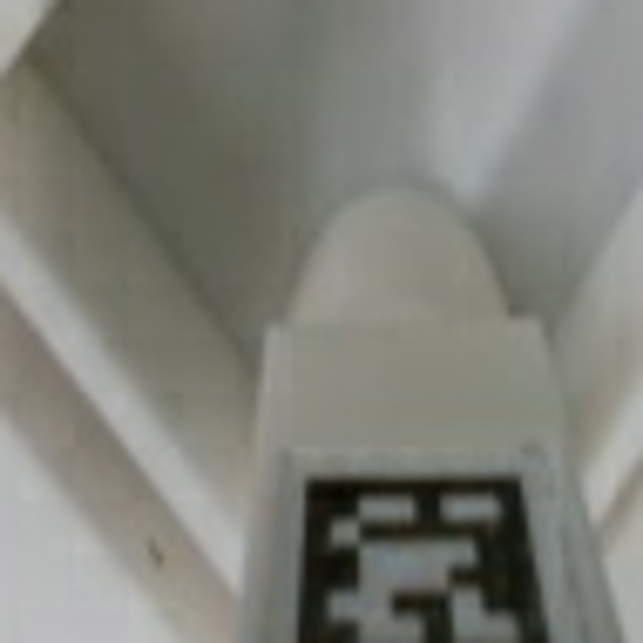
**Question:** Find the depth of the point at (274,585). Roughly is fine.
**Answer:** Maybe 8 centimeters.

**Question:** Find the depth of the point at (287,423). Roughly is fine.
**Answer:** Maybe 10 centimeters.

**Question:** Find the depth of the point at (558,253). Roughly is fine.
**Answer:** Maybe 15 centimeters.

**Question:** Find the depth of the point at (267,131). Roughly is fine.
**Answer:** Maybe 15 centimeters.

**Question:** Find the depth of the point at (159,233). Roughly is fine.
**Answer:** Maybe 15 centimeters.

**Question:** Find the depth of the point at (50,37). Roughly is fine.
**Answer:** Maybe 15 centimeters.

